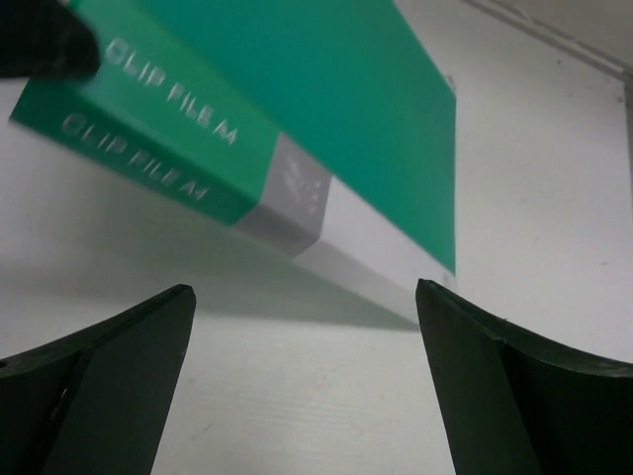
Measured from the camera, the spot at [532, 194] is 0.41 m away.
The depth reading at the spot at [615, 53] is 0.53 m.
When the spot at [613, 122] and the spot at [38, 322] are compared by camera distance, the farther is the spot at [613, 122].
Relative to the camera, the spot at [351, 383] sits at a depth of 0.30 m.
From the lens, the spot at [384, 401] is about 0.31 m away.
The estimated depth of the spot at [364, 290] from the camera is 0.24 m.
